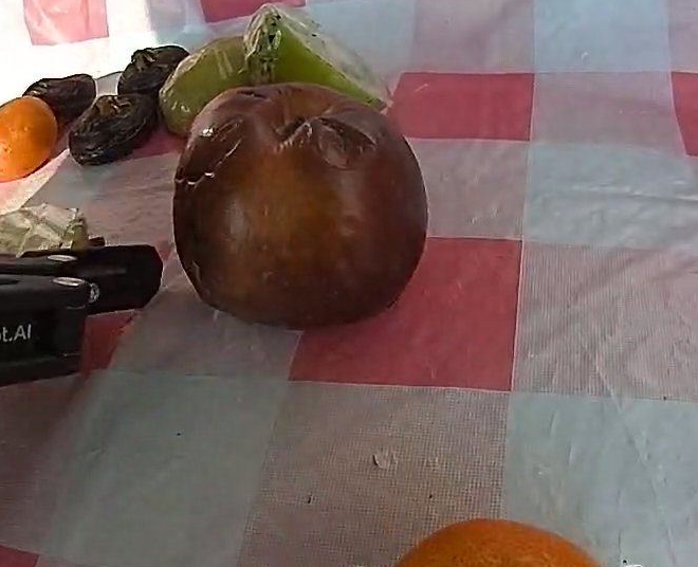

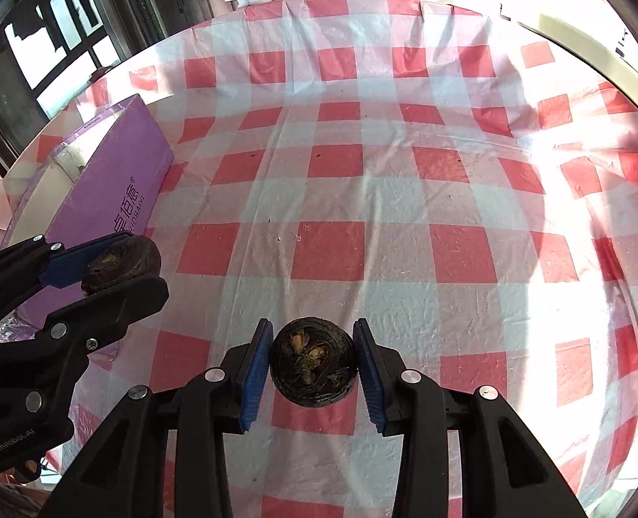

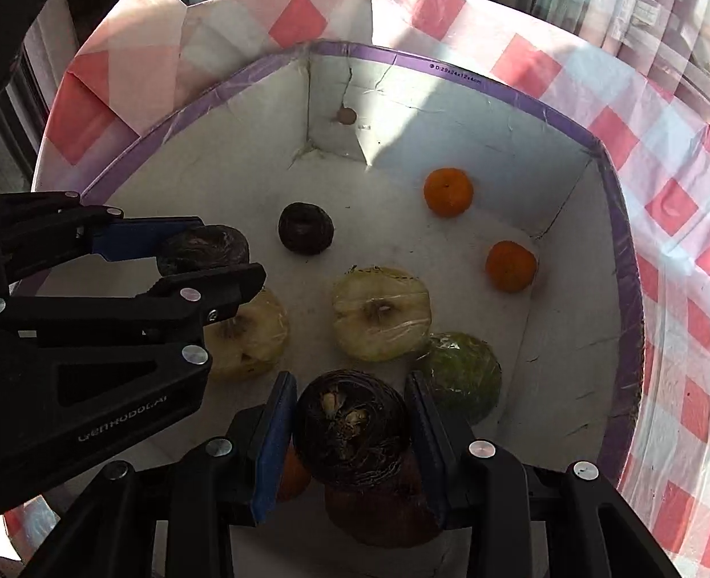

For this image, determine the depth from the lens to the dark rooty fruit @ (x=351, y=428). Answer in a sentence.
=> The dark rooty fruit @ (x=351, y=428) is at a depth of 9.7 cm.
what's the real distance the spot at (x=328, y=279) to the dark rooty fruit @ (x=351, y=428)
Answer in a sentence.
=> The actual distance between the spot at (x=328, y=279) and the dark rooty fruit @ (x=351, y=428) is close to 16.2 cm.
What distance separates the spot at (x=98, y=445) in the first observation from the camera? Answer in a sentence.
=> The camera depth at the spot at (x=98, y=445) in the first observation is 16.2 cm.
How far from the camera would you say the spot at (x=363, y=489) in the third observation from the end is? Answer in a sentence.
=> The camera sees the spot at (x=363, y=489) in the third observation from the end at a depth of 13.8 cm.
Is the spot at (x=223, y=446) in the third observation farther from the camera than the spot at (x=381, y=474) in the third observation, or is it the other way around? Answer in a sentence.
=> Between the spot at (x=223, y=446) in the third observation and the spot at (x=381, y=474) in the third observation, the object deeper in the scene is the spot at (x=381, y=474) in the third observation.
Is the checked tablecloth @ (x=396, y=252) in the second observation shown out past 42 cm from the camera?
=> no
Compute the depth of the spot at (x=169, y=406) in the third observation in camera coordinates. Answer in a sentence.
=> The picture puts the spot at (x=169, y=406) in the third observation at a depth of 7.2 cm.
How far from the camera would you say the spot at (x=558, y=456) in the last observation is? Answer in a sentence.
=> The range from the camera to the spot at (x=558, y=456) in the last observation is 12.1 cm.
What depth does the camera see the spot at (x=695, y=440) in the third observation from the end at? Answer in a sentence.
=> In camera coordinates, the spot at (x=695, y=440) in the third observation from the end has a depth of 13.0 cm.
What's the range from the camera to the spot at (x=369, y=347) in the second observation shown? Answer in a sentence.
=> From where the picture was taken, the spot at (x=369, y=347) in the second observation shown is about 9.7 cm away.
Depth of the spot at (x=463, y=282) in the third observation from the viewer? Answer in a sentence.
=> The distance between the lens and the spot at (x=463, y=282) in the third observation is 25.6 cm.
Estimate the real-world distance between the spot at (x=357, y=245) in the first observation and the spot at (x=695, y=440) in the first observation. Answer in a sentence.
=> distance from the spot at (x=357, y=245) in the first observation to the spot at (x=695, y=440) in the first observation is roughly 8.9 cm
